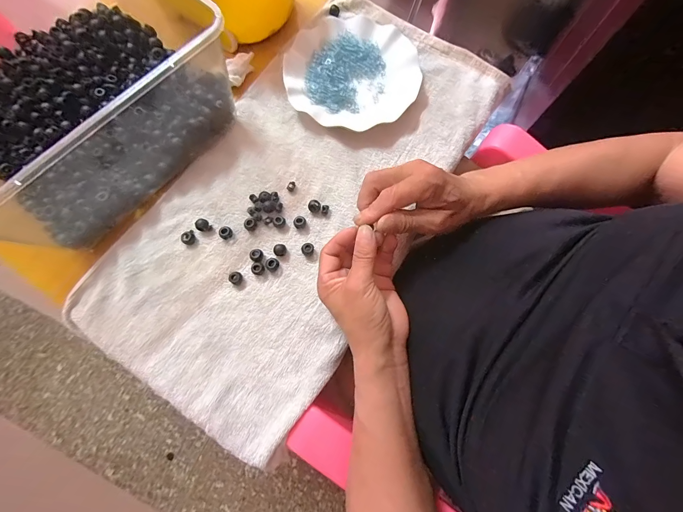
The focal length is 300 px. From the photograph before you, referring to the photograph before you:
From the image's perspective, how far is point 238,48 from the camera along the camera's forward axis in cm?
44.5

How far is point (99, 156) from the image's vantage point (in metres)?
0.394

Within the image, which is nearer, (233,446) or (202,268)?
(233,446)

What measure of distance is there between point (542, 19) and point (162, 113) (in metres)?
1.324

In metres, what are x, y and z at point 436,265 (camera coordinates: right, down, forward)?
(0.102, 0.010, 0.327)

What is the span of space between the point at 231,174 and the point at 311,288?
0.600 ft

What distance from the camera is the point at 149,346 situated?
0.342 meters

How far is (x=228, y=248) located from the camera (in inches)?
14.65

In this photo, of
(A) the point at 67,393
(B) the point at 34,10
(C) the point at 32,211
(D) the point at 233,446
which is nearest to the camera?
(D) the point at 233,446

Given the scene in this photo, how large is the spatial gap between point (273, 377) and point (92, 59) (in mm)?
468

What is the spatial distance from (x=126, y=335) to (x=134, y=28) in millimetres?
399

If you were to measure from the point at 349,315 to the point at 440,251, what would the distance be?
4.96 inches

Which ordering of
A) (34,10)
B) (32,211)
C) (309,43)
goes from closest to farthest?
(32,211)
(309,43)
(34,10)

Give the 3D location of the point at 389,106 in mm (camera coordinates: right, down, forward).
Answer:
(65, -204, 416)

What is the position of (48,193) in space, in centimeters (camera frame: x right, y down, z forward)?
(-34.6, -7.3, 36.0)

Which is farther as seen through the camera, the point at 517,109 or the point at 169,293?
the point at 517,109

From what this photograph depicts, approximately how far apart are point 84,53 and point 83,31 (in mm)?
27

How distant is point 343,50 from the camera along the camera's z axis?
0.425m

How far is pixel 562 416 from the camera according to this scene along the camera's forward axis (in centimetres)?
18.2

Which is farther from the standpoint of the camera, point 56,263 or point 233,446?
point 56,263

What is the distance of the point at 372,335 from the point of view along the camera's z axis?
0.275 metres

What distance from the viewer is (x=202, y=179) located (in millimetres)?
392

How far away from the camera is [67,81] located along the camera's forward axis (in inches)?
15.33
